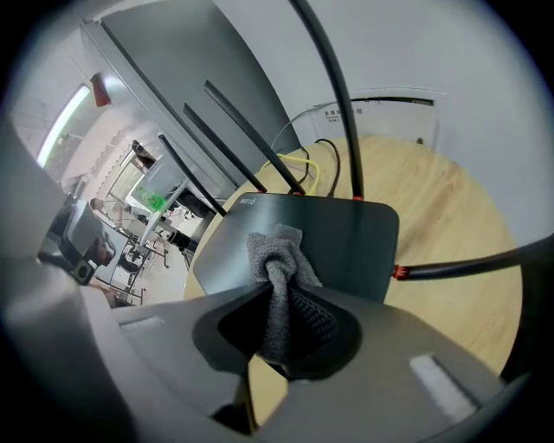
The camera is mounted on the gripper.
What's the depth of the point at [361, 288] in this frame? (in centimetres) Digits only.
8.2
Which has more distance from the camera: the point at [192, 294] or the cloth near [275, 260]?
point at [192, 294]
From this vantage point, how far off is the router near [346, 233]? (in centimetres) Digits only.
11.3
